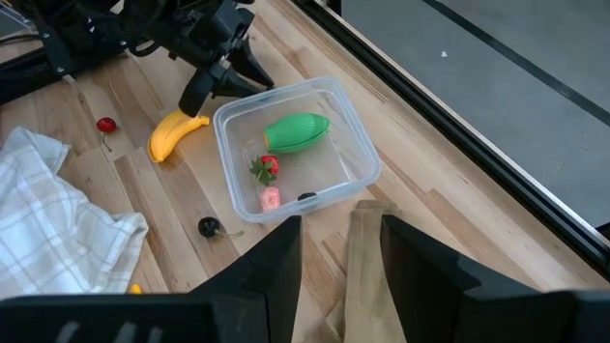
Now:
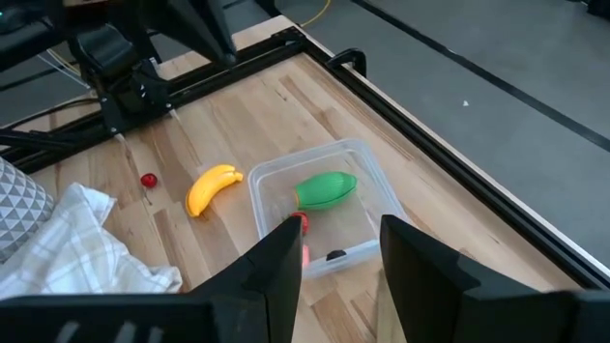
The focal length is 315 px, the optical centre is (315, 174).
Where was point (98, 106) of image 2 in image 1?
[39, 43]
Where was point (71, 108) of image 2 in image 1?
[8, 45]
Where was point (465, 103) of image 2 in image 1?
[444, 54]
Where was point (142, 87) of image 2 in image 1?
[89, 20]
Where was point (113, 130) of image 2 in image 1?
[60, 71]
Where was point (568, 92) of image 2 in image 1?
[544, 43]
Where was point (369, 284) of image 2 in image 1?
[340, 225]
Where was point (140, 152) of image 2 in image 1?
[94, 95]
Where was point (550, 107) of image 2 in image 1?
[526, 59]
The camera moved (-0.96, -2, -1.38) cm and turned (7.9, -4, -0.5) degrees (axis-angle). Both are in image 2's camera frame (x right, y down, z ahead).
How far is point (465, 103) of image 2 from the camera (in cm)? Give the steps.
In image 1: (444, 54)
Lens distortion: small
Corrected for the turn = (444, 54) rotated by (-7.9, 4, 0.5) degrees = (465, 100)
Shift in y = 100 - 103 = -3 px, too small to triangulate
Depth: about 177.1 cm
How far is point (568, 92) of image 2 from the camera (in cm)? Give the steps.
In image 1: (544, 43)
Lens distortion: small
Corrected for the turn = (544, 43) rotated by (-7.9, 4, 0.5) degrees = (568, 88)
Shift in y = 88 - 92 = -4 px, too small to triangulate
Depth: about 175.4 cm
